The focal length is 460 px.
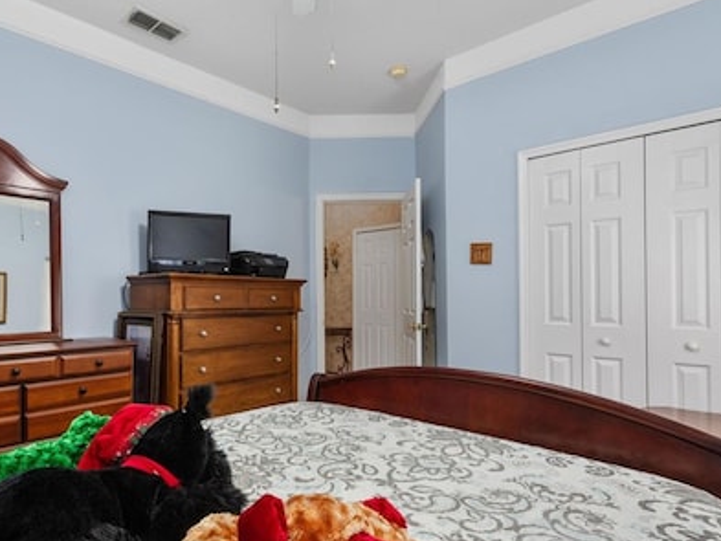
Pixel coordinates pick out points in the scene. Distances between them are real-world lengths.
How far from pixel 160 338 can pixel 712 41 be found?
10.8 feet

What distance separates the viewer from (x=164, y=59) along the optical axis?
3167 mm

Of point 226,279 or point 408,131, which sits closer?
point 226,279

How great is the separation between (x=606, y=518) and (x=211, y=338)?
7.54ft

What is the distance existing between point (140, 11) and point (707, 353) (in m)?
3.58

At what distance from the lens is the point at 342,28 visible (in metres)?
3.00

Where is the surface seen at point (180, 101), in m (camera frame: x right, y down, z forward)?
(-1.32, -1.21, 3.29)

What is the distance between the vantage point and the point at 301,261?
4.24m

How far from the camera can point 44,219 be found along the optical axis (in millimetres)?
2490

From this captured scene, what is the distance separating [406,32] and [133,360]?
262 cm

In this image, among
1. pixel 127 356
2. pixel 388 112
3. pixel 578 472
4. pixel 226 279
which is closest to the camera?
pixel 578 472

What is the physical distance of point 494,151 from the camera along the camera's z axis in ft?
11.0

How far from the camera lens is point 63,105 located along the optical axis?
2.63 m

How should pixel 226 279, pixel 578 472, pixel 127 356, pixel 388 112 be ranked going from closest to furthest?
pixel 578 472 < pixel 127 356 < pixel 226 279 < pixel 388 112

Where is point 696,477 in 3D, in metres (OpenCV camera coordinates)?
(0.80, 0.51, 1.23)

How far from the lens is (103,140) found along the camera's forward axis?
2826 mm

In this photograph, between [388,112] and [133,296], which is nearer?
[133,296]

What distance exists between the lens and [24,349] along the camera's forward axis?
208cm

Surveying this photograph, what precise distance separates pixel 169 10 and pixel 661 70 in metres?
2.73

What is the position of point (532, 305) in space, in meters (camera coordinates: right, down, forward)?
(1.06, 0.24, 3.15)

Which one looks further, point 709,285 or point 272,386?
point 272,386

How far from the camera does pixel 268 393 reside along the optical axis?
123 inches

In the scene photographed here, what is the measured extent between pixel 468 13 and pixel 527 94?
2.06 feet
